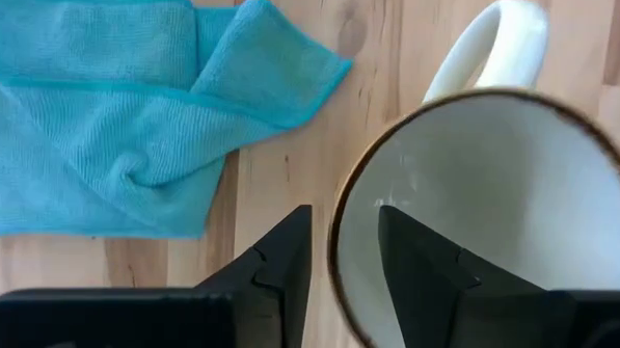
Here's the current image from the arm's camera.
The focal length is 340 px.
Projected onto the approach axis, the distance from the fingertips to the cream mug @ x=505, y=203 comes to 0.016 meters.
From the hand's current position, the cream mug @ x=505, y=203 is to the right.
